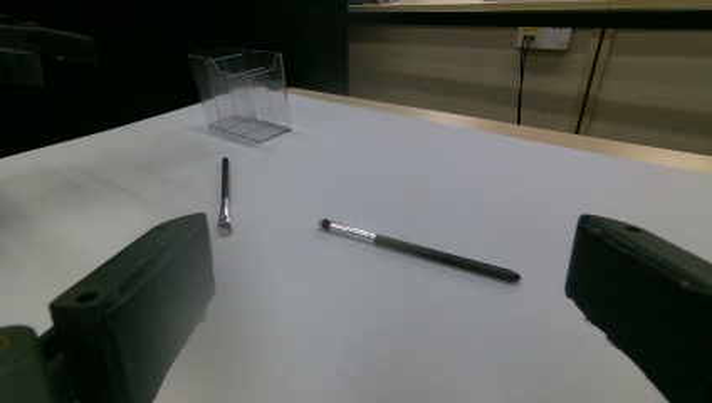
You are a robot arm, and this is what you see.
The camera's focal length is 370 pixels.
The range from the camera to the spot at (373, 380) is 7.3 inches.
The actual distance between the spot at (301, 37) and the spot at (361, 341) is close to 46.4 inches.
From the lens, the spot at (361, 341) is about 8.1 inches away.
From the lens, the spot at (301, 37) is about 47.1 inches away.
